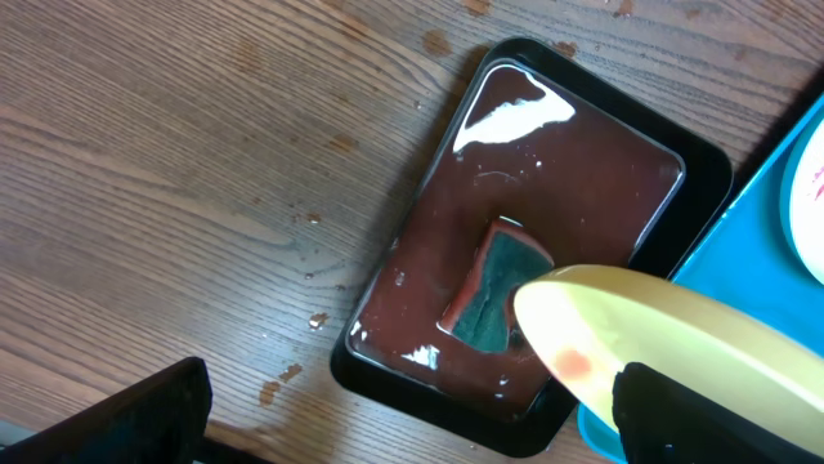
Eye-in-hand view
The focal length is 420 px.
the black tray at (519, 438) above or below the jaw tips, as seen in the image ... below
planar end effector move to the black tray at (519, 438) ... right by 3.5 inches / down by 9.3 inches
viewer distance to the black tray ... 13.8 inches
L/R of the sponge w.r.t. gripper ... right
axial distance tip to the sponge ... 7.7 inches
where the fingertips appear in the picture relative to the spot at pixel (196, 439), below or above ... above
